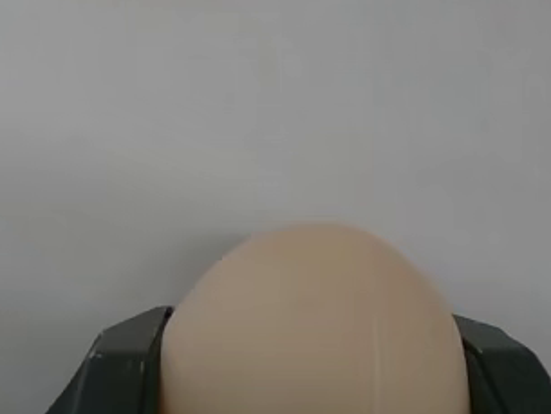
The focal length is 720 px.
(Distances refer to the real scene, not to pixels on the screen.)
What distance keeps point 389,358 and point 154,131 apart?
51 millimetres

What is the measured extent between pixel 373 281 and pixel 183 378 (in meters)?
0.02

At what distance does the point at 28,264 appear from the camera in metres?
0.09

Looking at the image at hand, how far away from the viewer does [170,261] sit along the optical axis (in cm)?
9.4

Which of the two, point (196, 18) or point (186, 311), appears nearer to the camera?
point (186, 311)

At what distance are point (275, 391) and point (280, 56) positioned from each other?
61mm

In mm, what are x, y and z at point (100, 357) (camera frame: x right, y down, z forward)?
(-20, 17, 78)

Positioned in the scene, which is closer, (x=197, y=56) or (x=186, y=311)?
(x=186, y=311)

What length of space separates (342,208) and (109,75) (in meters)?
0.04

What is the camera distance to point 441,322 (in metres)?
0.08

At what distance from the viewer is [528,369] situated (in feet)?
0.25

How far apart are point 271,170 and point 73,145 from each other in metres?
0.03

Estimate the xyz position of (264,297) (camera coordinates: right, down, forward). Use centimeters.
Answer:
(-0.1, 1.0, 7.4)

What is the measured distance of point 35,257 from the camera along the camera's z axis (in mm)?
92

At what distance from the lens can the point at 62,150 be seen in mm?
100

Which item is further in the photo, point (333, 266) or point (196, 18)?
point (196, 18)

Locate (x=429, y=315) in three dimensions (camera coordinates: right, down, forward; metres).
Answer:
(0.016, 0.012, 0.077)

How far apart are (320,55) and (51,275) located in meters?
0.05

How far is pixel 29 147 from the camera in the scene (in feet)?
0.33

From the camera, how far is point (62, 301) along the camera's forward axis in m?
0.09

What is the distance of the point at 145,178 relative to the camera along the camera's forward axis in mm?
100
